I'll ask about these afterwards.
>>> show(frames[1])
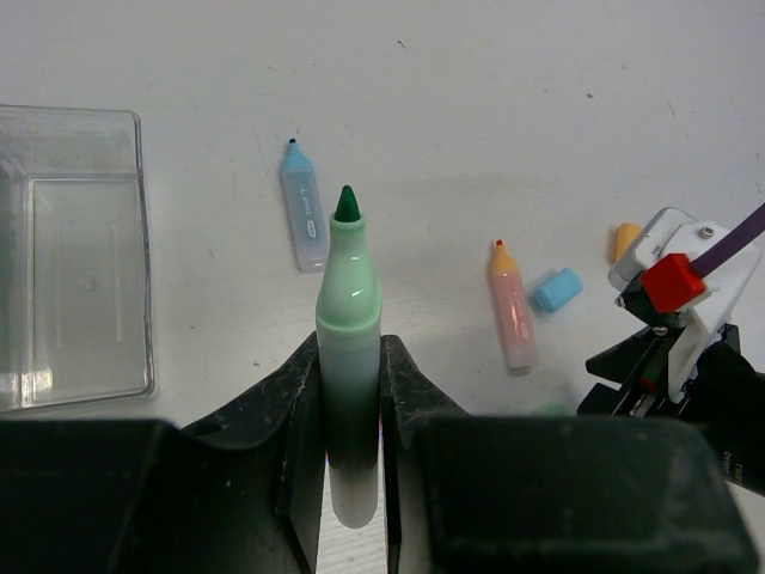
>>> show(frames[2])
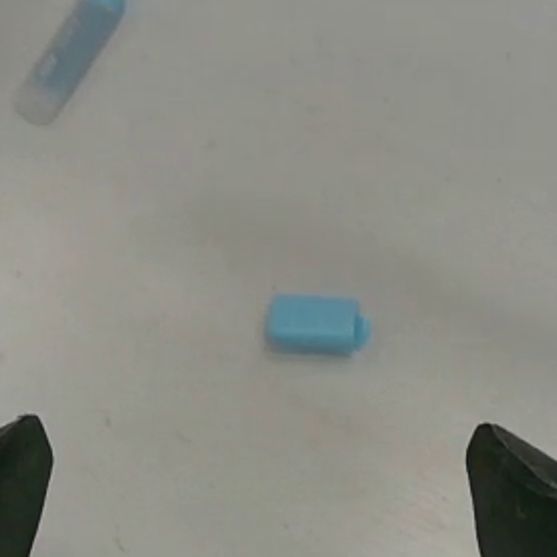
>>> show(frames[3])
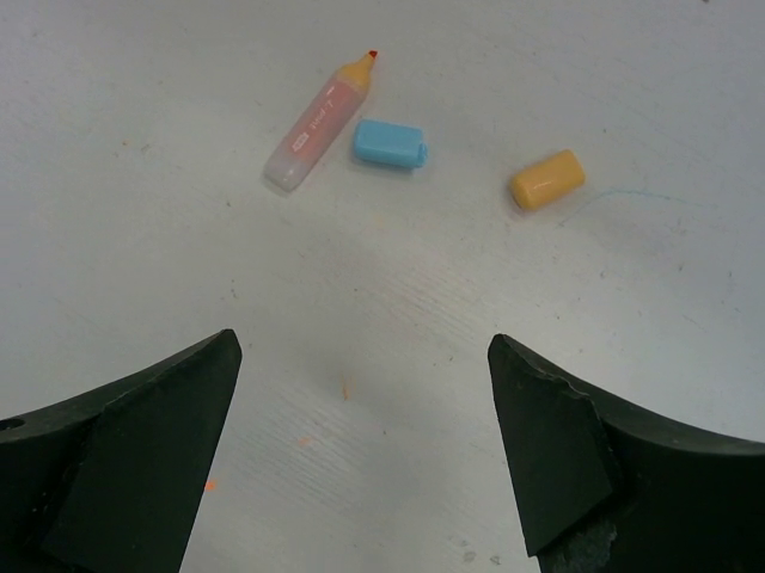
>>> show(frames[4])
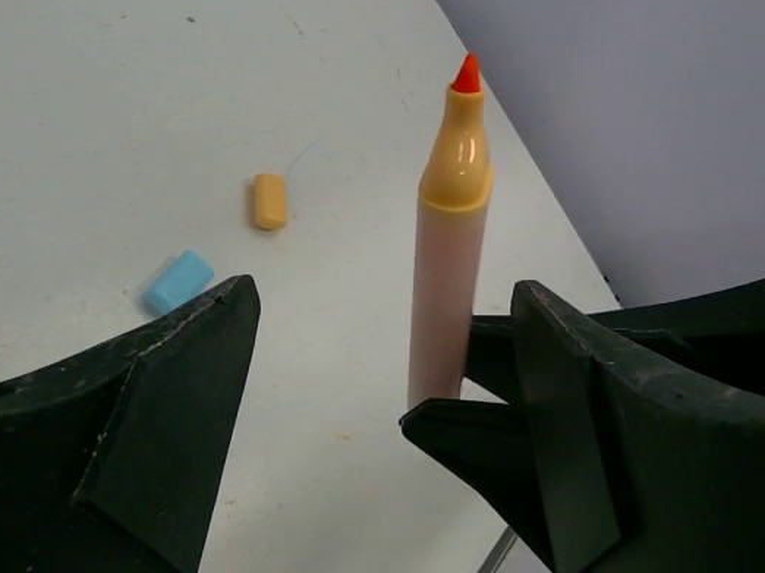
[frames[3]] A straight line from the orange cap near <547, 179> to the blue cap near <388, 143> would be 96 mm long.
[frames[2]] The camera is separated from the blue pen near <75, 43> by 425 mm.
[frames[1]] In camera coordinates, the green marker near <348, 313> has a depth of 99 mm.
